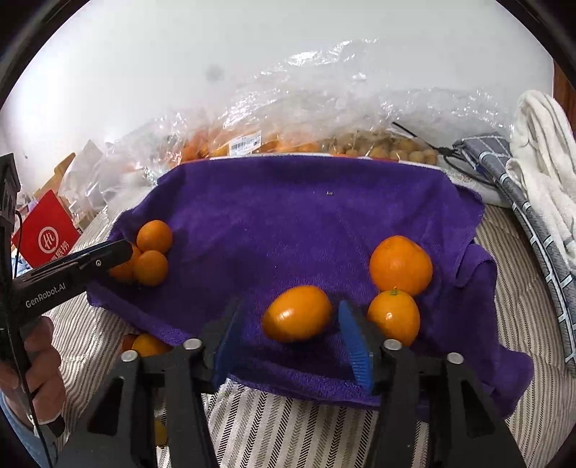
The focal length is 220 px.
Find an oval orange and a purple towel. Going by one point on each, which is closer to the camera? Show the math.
Oval orange: at (297, 313), depth ≈ 11.3 cm
Purple towel: at (306, 223), depth ≈ 19.9 cm
Compare the depths: 11.3 < 19.9
Closer: oval orange
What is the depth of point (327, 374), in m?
0.11
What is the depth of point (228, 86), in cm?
31.8
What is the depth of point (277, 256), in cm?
17.8
